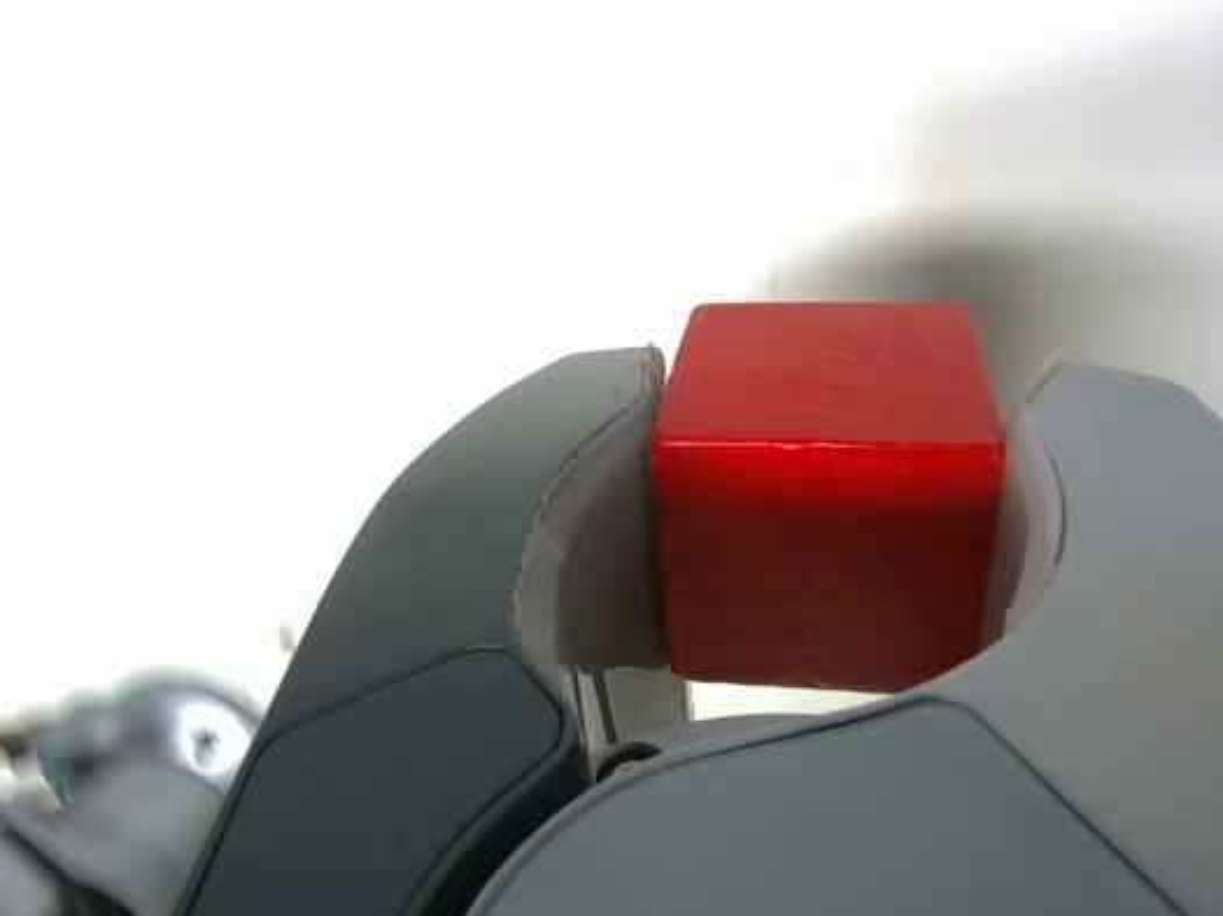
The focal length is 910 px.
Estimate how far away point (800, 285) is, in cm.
25.2
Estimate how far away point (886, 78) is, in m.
0.223
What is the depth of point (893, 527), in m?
0.104
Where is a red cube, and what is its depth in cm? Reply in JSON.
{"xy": [832, 490], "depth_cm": 10.3}
